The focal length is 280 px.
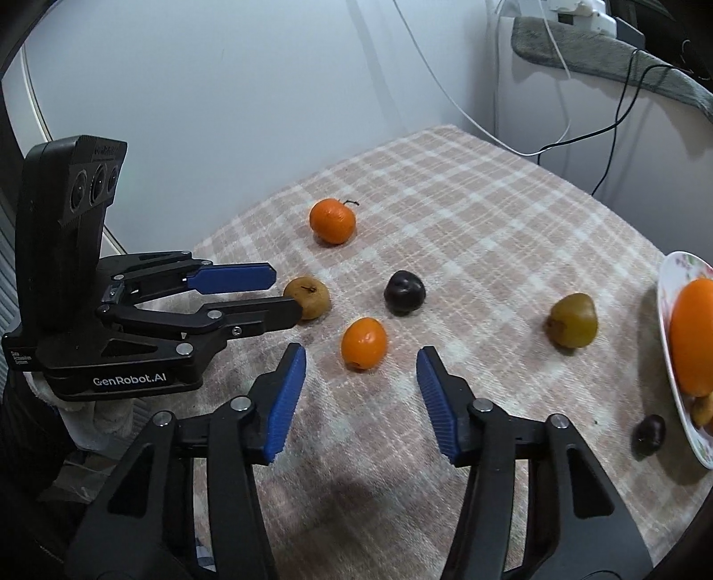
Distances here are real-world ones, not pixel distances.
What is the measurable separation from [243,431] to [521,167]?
12.88 inches

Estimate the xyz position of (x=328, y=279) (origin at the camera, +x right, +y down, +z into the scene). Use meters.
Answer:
(-0.021, -0.001, 0.195)

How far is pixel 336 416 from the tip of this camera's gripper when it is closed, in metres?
0.038

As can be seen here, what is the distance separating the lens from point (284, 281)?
0.204 metres

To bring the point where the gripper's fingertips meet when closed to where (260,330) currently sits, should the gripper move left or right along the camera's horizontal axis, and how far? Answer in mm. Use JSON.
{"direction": "left", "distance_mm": 48}

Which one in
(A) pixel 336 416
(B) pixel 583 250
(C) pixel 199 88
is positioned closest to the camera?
(A) pixel 336 416

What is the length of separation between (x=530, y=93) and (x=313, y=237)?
42.6 centimetres

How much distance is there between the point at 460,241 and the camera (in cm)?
19.7

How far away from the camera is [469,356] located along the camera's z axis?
141mm

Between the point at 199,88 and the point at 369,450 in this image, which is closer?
the point at 369,450

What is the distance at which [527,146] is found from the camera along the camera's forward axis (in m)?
0.378

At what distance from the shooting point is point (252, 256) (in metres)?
0.230

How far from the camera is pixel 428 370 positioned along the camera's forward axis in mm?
100

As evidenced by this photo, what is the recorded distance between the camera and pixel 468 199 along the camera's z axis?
0.226 metres

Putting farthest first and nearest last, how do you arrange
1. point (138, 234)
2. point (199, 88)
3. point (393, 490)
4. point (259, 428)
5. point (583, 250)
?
1. point (138, 234)
2. point (199, 88)
3. point (583, 250)
4. point (393, 490)
5. point (259, 428)

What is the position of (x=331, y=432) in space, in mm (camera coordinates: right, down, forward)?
(-14, 79, 127)

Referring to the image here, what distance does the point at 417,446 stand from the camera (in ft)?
0.377

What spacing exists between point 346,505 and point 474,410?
85 mm

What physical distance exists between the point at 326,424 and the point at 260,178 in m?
0.265

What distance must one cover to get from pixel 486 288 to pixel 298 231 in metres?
0.163

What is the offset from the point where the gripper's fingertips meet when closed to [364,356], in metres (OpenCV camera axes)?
(0.002, 0.002, 0.009)

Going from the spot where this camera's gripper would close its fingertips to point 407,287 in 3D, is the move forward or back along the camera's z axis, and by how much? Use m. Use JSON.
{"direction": "forward", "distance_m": 0.029}

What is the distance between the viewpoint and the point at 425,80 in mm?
302

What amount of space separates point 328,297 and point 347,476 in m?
0.106

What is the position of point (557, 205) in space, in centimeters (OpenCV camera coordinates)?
(18.6, -7.1, 20.0)

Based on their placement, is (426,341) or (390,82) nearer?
(426,341)

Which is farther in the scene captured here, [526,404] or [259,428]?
[526,404]
